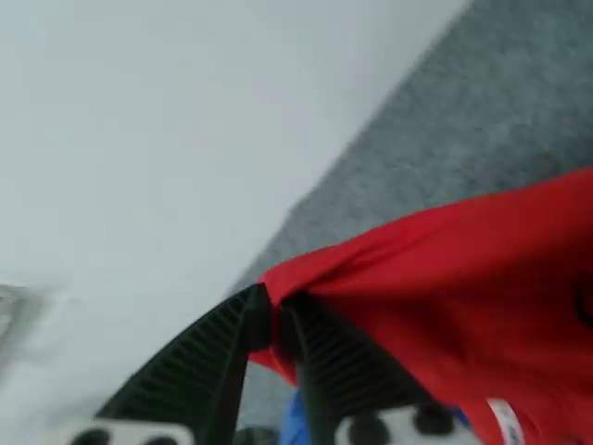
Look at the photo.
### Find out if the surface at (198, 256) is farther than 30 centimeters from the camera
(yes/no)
yes

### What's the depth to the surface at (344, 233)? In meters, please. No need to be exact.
0.50 meters

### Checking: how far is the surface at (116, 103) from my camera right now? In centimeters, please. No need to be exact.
41 centimeters

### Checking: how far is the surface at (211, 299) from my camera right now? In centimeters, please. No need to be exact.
60 centimeters

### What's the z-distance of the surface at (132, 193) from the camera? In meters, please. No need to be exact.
0.46 meters

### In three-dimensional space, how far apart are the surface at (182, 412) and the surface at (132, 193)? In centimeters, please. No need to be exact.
42 centimeters

